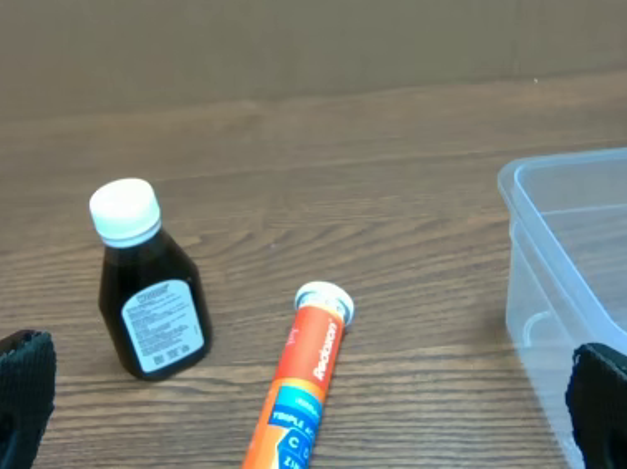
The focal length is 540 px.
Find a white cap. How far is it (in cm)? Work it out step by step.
Pixel: (126, 211)
Endpoints: (114, 181), (135, 243)
Apparent size = sqrt((135 - 114)**2 + (243 - 181)**2) = 65 px
Actual size ~ 3.3 cm
Distance from the camera = focal length * actual size / apparent size = 540 * 3.3 / 65 = 27.4 cm
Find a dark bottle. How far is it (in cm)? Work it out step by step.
Pixel: (151, 297)
Endpoints: (100, 289), (194, 267)
Apparent size = sqrt((194 - 100)**2 + (289 - 267)**2) = 97 px
Actual size ~ 4.7 cm
Distance from the camera = focal length * actual size / apparent size = 540 * 4.7 / 97 = 26.2 cm
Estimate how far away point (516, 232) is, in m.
0.253
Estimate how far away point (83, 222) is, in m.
0.432
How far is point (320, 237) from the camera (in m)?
0.392
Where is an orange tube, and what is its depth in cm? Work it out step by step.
Pixel: (292, 413)
Endpoints: (277, 372), (327, 388)
Apparent size = sqrt((327 - 277)**2 + (388 - 372)**2) = 52 px
Actual size ~ 2.5 cm
Distance from the camera = focal length * actual size / apparent size = 540 * 2.5 / 52 = 26.0 cm
